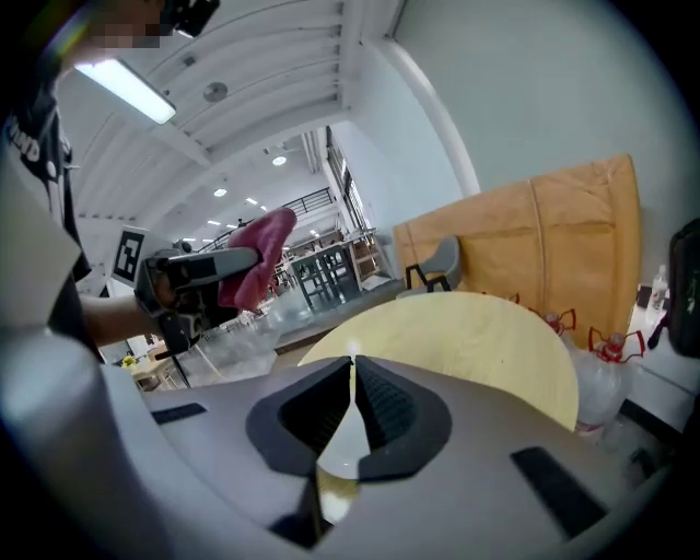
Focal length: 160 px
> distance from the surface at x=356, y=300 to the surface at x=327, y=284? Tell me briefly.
They're about 0.74 meters apart.
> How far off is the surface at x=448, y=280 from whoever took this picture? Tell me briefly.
Looks like 0.90 meters.
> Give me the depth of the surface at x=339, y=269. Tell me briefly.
Approximately 2.85 meters.
